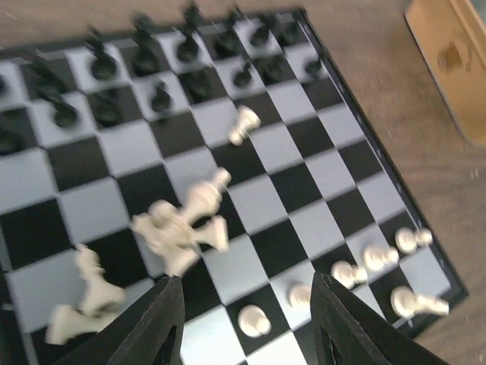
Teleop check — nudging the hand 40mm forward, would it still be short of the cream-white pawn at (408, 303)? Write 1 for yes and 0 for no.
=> 1
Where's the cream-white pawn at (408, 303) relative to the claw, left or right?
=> Right
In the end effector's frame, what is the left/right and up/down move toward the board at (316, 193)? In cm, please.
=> Right: 5.0cm; down: 2.4cm
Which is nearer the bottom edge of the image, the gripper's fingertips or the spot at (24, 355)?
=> The spot at (24, 355)
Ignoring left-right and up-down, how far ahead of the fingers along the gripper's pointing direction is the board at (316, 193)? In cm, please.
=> Roughly 12.0cm
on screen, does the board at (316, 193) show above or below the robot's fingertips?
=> Above
